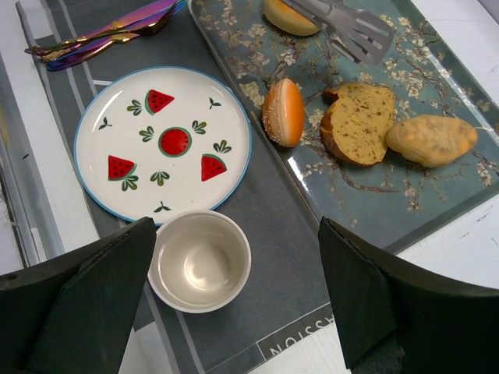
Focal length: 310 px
What depth would a depth sensor at the camera report for the bread at (x=355, y=124) in centimeters? Leave out the unit.
Answer:
37.3
Planning a pinch grasp on the slice at (x=157, y=100): how wide is it in centimeters? Leave out the unit.
Answer:
2.9
Give me the depth of the watermelon-patterned plate. In centimeters, please. Leave out the unit.
Answer:
37.3
